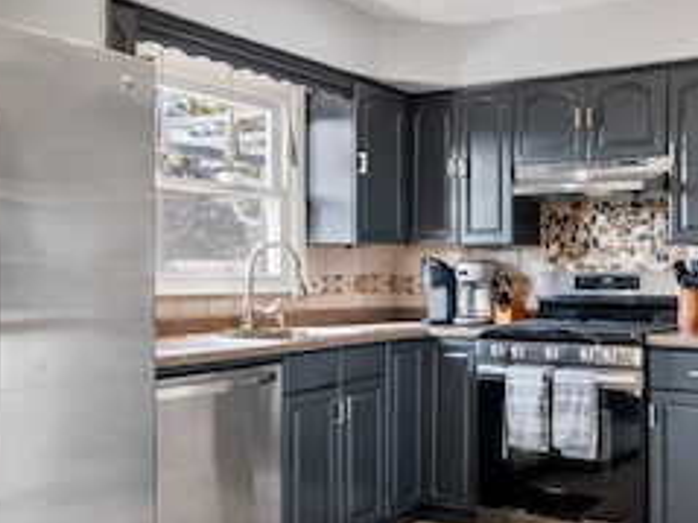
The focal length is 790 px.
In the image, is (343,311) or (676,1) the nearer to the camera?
(676,1)

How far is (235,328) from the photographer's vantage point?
359cm

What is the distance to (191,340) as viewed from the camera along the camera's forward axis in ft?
10.5

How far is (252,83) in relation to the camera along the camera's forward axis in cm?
385

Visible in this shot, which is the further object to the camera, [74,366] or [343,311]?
[343,311]

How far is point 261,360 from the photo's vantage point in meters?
2.90

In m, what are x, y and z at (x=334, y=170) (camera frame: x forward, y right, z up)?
(3.96, -0.03, 0.44)

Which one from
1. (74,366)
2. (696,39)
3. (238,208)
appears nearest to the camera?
(74,366)

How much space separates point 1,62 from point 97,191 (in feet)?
1.15

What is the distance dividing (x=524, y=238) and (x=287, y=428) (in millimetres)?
1566

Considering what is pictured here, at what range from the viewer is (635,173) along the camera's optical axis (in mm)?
3361

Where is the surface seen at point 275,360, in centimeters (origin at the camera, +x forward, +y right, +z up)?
(296, -23, -36)

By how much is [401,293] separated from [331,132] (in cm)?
101

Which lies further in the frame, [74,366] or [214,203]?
[214,203]

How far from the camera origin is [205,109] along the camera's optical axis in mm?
3699

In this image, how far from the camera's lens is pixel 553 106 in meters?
3.65

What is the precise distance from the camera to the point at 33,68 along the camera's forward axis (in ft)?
6.75

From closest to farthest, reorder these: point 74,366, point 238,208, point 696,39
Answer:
point 74,366
point 696,39
point 238,208

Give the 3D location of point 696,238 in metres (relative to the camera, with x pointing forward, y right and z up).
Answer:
(3.21, 1.52, 0.10)

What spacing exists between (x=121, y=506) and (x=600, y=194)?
2416 millimetres

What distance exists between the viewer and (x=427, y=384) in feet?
11.8

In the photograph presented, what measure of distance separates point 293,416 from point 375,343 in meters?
0.54

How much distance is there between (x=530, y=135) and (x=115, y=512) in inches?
96.9
